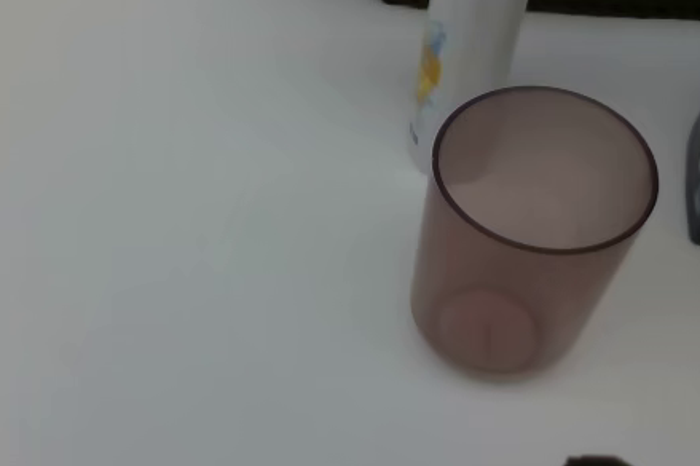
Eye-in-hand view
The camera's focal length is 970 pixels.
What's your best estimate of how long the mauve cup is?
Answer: My estimate is 99 millimetres.
